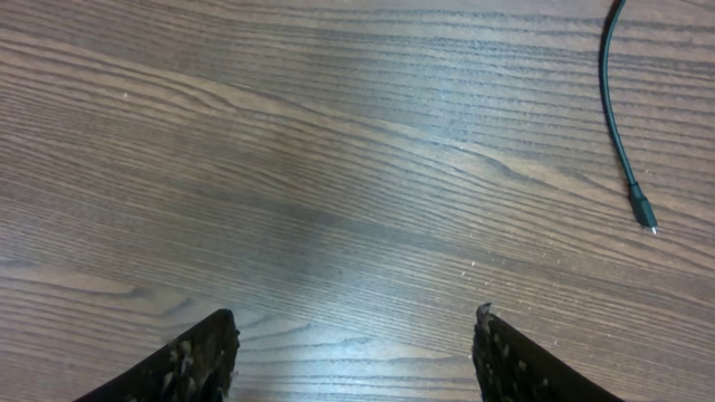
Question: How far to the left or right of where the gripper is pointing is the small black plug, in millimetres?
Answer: right 209 millimeters

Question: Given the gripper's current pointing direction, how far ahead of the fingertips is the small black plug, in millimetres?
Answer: approx. 162 millimeters

